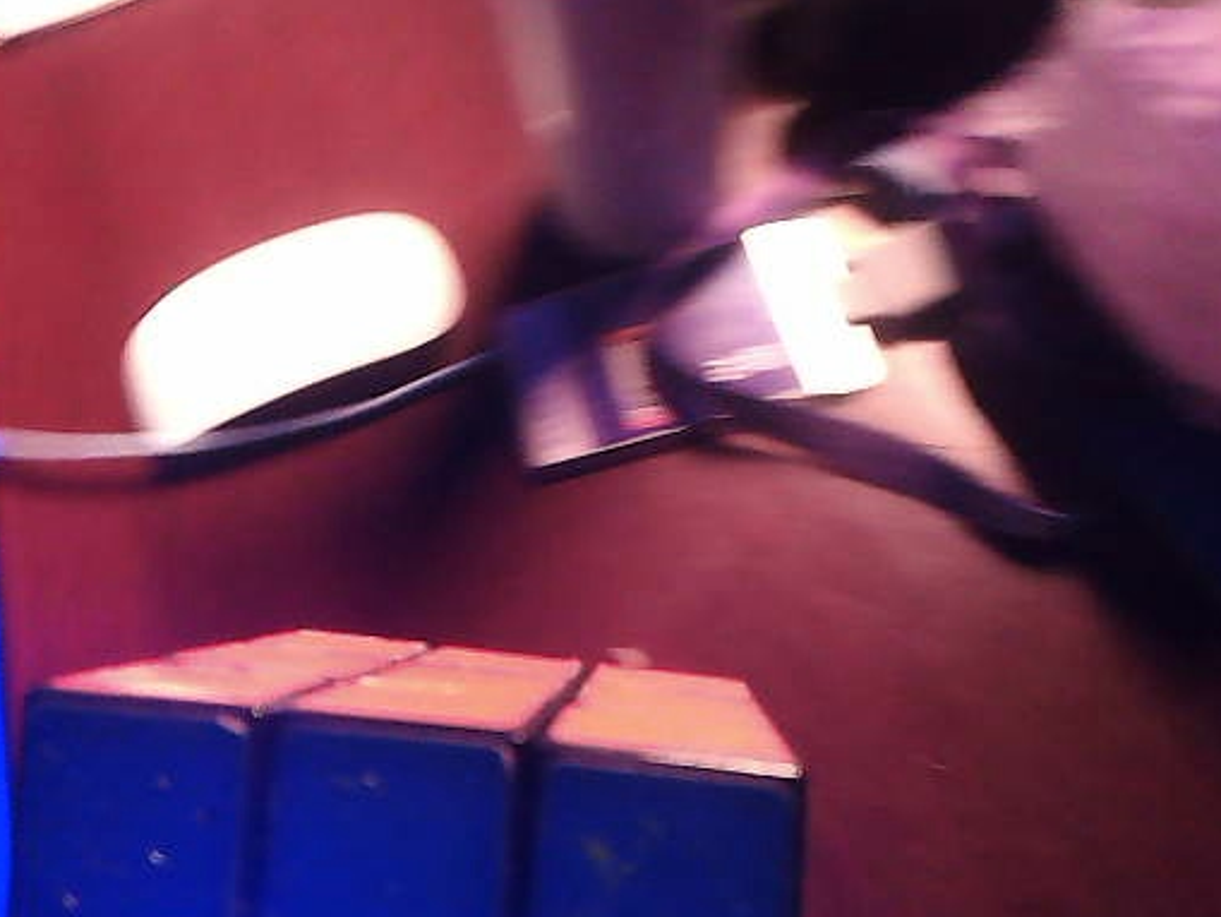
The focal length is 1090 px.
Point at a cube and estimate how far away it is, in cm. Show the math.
Pixel: (665, 860)
Endpoints: (535, 844), (800, 866)
Span in pixels = sqrt((800 - 535)^2 + (866 - 844)^2) = 266 px
Actual span ≈ 1.8 cm
Depth = focal length * actual span / span in pixels = 1090 * 1.8 / 266 = 7.4 cm
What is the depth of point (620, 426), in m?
0.33
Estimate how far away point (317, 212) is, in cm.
39.6
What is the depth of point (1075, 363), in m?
0.30
